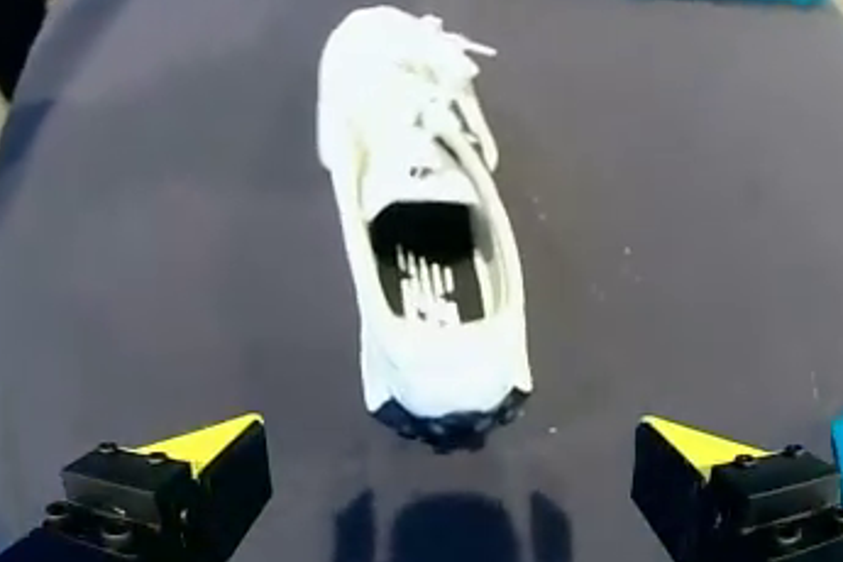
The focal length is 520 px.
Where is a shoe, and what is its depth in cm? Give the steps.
Pixel: (406, 145)
Edge pixels: (342, 236), (504, 215)
Size in the image = √((504 − 342)² + (236 − 215)²) = 163 px
Real size ≈ 7.4 cm
Distance = focal length × real size / size in the image = 520 × 7.4 / 163 = 23.6 cm
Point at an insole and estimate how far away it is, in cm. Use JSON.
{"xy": [423, 243], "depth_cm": 28.0}
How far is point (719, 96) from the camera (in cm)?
38.5
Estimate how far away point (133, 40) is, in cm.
41.2
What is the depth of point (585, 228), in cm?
32.8
